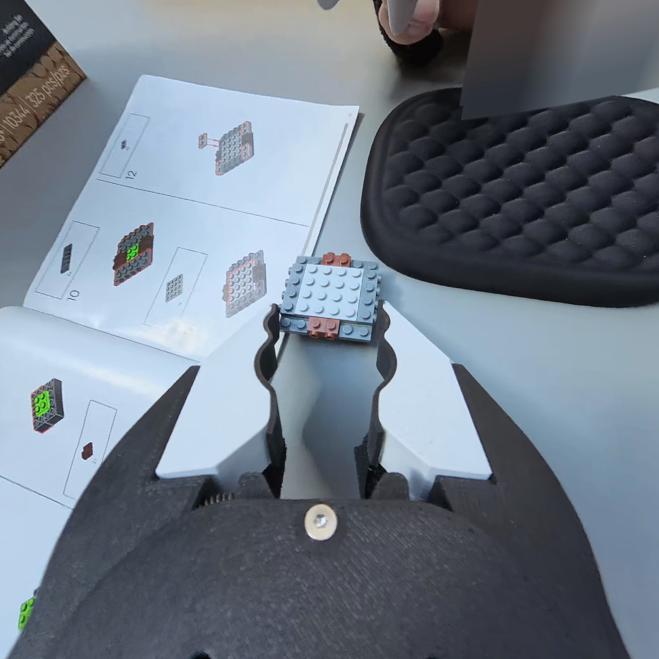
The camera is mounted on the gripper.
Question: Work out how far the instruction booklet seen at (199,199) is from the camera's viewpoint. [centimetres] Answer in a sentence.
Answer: Measured from the camera, the instruction booklet seen at (199,199) is 19 cm away.

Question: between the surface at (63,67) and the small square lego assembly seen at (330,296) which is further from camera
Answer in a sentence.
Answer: Checking the surface at (63,67) against the small square lego assembly seen at (330,296), the farther from the camera turns out to be the surface at (63,67).

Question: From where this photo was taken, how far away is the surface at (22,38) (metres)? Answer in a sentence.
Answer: The distance from the camera to the surface at (22,38) is 0.19 m.

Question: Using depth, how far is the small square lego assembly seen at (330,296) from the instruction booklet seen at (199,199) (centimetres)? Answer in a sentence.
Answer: The segment joining the small square lego assembly seen at (330,296) and the instruction booklet seen at (199,199) has a length of 12 cm.

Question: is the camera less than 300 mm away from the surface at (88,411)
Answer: yes

